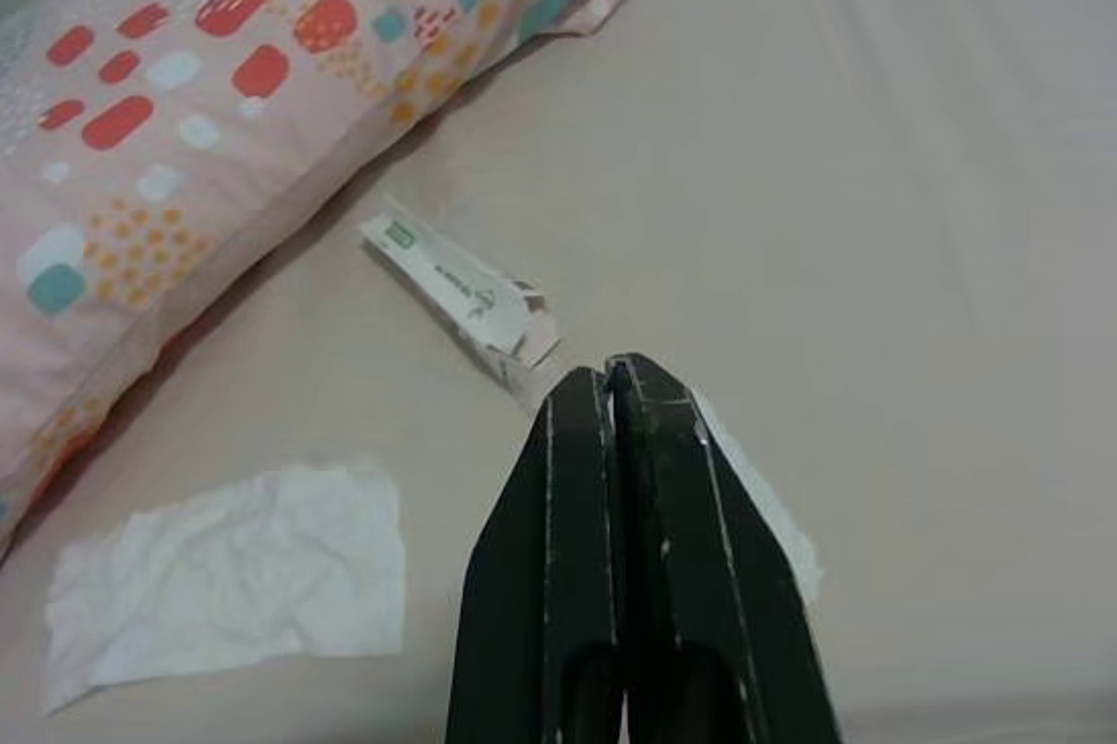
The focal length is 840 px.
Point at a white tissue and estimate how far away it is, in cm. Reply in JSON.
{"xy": [227, 581], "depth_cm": 40.2}
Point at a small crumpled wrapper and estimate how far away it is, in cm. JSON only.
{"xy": [461, 280], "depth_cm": 43.0}
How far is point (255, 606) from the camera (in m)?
0.391
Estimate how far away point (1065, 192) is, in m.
0.430
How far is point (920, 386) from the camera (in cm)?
38.3
